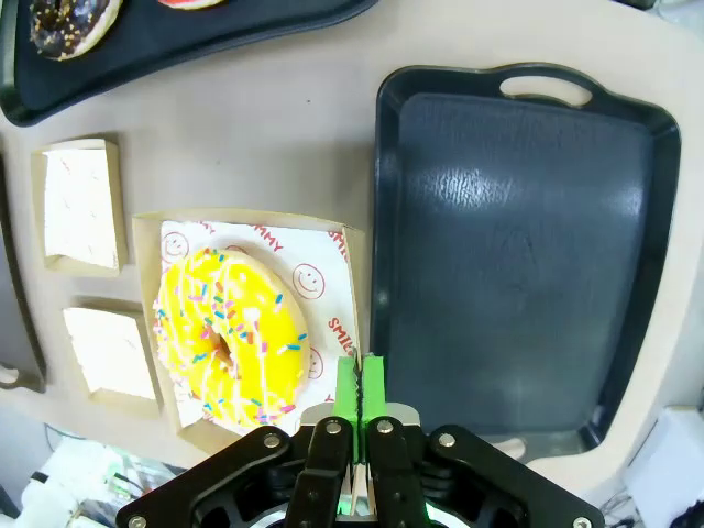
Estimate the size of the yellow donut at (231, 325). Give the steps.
True size ≈ 8.1 cm
Opposite edges: (171, 266), (294, 400)
Size in pixels = √((294 - 171)² + (400 - 266)²) = 182 px
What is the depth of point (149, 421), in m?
0.478
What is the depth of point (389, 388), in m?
0.405
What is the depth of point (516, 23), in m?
0.278
